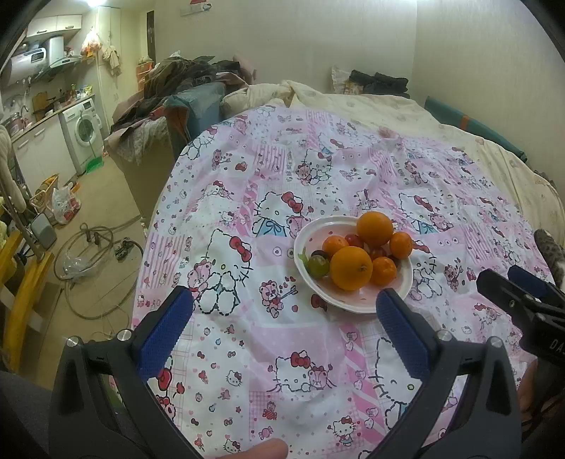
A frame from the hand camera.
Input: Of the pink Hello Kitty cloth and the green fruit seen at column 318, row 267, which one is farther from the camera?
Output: The green fruit.
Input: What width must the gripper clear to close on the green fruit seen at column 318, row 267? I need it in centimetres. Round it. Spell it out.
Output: Three centimetres.
